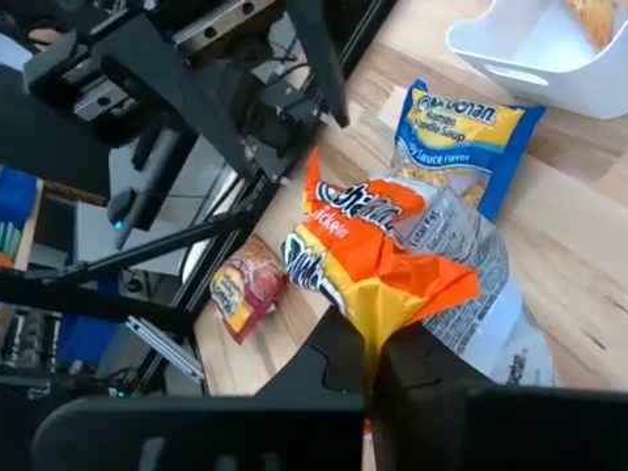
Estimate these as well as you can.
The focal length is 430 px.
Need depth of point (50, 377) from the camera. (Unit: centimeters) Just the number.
222.7
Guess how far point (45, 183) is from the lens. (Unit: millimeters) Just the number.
2717
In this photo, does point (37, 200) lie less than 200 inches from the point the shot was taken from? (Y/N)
Y.
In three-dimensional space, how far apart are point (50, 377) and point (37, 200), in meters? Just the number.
0.983
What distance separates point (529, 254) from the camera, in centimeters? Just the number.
32.1
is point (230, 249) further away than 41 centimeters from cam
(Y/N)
Y.
